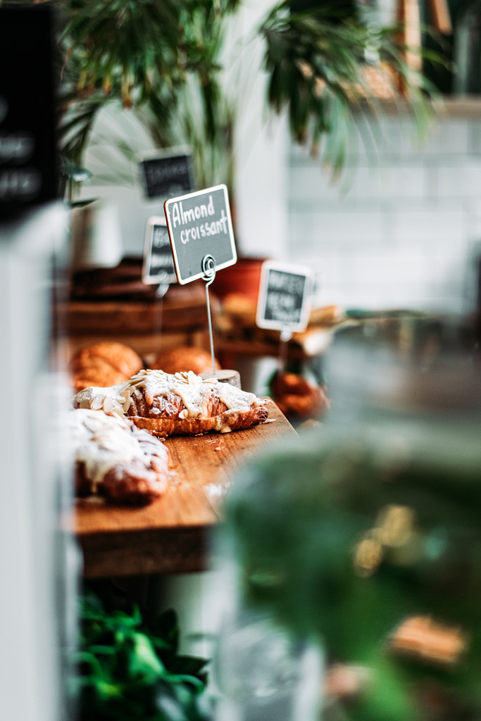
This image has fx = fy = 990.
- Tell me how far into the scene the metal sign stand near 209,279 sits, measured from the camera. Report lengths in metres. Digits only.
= 0.847
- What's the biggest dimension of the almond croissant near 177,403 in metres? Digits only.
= 0.160
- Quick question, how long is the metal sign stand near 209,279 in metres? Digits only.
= 0.103
